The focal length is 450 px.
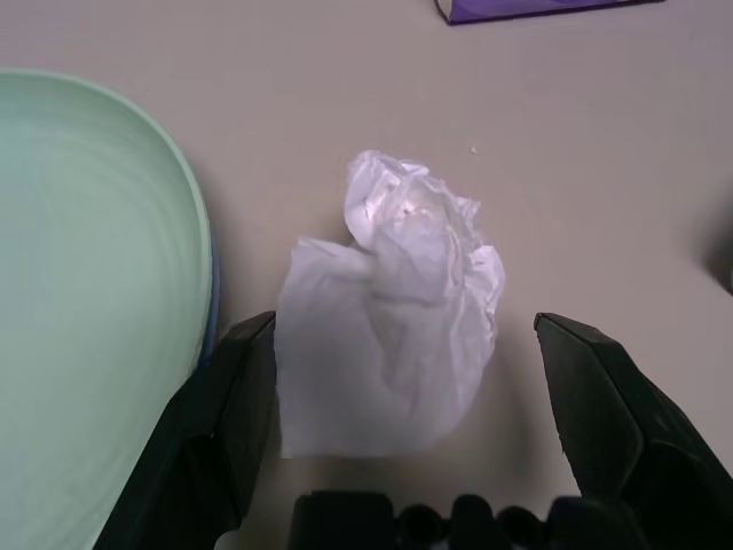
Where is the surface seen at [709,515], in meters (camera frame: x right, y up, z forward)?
(0.048, -0.034, 0.063)

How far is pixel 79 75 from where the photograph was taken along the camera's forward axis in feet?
0.670

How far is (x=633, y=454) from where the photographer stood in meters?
0.074

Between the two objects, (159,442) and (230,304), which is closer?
(159,442)

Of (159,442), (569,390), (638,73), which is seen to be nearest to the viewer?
(159,442)

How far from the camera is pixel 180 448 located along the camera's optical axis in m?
0.070

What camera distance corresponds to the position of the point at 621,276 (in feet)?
0.533

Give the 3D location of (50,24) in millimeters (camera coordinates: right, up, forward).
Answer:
(-157, 125, 220)

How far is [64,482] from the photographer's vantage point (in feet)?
0.395

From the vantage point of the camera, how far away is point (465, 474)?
0.132 meters

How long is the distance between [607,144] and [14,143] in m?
0.232

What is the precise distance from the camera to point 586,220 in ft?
0.568

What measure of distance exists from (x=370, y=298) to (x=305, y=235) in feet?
0.222

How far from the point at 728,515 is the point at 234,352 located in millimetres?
85

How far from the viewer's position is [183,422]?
2.96 inches

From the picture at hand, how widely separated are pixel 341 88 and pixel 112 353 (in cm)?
14.3

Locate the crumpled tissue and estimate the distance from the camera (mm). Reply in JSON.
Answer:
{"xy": [394, 309], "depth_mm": 105}

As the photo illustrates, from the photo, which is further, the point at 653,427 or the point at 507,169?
the point at 507,169
